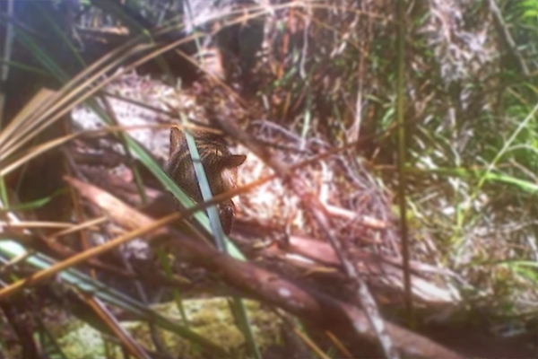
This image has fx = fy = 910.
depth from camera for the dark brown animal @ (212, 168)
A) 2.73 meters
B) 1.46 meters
B) 1.46 meters
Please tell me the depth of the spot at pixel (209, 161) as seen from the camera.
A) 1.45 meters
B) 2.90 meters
A) 1.45 meters
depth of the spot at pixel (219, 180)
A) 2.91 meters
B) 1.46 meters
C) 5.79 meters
B) 1.46 meters
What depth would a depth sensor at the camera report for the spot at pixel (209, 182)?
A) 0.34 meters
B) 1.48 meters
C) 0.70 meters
B) 1.48 meters
